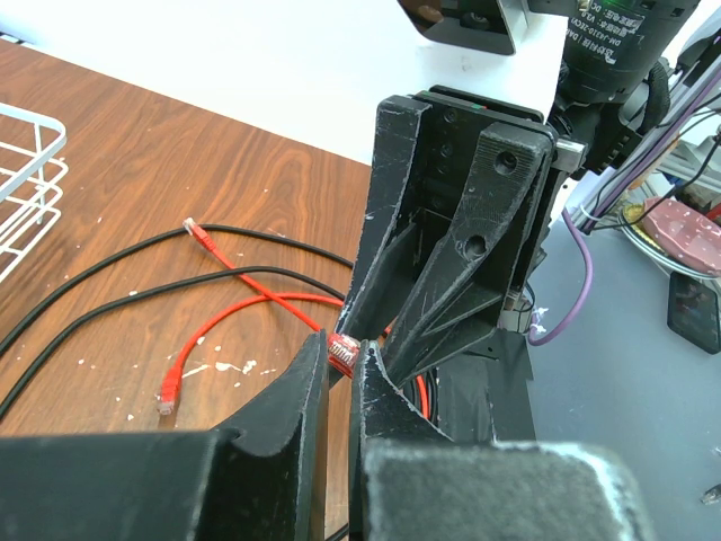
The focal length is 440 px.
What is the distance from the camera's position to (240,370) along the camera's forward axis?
16.16 inches

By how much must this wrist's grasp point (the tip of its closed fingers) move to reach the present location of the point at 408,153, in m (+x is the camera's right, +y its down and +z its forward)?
(0.024, -0.072, 0.024)

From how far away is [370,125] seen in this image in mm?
737

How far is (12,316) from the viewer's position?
37.5cm

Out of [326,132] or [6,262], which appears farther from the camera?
[326,132]

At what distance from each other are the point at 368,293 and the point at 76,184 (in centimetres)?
46.8

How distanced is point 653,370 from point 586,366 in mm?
119

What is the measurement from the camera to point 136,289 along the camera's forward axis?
431 mm

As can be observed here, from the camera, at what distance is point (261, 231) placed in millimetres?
540

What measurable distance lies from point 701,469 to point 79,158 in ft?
2.684

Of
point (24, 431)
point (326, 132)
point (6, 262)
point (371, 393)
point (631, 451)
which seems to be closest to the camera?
point (371, 393)

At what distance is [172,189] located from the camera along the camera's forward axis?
0.539 meters

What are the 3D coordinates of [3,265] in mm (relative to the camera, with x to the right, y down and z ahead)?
(-336, -8, 401)

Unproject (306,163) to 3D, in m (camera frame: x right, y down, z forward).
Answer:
(-0.092, -0.167, 0.667)

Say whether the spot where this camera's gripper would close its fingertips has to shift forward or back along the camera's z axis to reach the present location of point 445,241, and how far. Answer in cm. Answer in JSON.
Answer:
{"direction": "forward", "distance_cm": 2.2}

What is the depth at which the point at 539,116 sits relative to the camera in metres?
0.162

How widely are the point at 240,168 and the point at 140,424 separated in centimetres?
37.2

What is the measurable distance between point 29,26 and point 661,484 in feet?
3.504

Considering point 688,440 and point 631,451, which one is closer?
point 631,451

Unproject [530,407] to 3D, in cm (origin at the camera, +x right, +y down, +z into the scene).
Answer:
(17.9, 14.7, 48.3)

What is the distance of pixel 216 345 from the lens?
1.378ft

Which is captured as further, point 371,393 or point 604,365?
point 604,365

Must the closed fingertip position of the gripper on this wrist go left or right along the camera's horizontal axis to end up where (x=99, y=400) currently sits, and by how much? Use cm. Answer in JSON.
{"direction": "left", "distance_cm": 20.9}

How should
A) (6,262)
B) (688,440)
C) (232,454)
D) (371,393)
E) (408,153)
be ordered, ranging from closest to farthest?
(232,454) → (371,393) → (408,153) → (6,262) → (688,440)

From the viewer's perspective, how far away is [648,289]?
2.382ft

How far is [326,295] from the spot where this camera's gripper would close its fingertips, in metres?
0.358

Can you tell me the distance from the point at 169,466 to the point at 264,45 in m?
0.744
